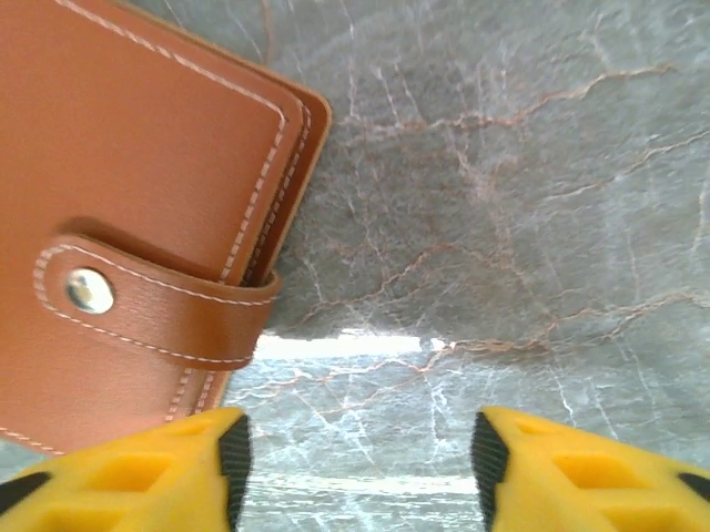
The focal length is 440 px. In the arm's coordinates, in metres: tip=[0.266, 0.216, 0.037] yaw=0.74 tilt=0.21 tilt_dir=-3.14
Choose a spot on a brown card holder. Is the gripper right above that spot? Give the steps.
Brown card holder: pixel (159, 155)
Going straight down, the gripper lands at: (373, 370)
Offset right in the picture ≈ -0.038 m
Offset up in the picture ≈ 0.056 m
Picture right, in the arm's axes = (cos(yaw), sin(yaw)) = (cos(0.74), sin(0.74)) = (0.738, 0.674)
Picture up, in the arm's axes = (-sin(yaw), cos(yaw)) = (-0.674, 0.738)
Move = offset right * picture right + offset up * picture up = -0.038 * (0.738, 0.674) + 0.056 * (-0.674, 0.738) = (-0.066, 0.016) m
Goal = tip + move = (0.266, 0.216) + (-0.066, 0.016) = (0.200, 0.232) m
Length of the move = sqrt((-0.066)^2 + 0.016^2) = 0.068 m
Lined up (within 0.02 m)? 0.068 >= 0.02, so no
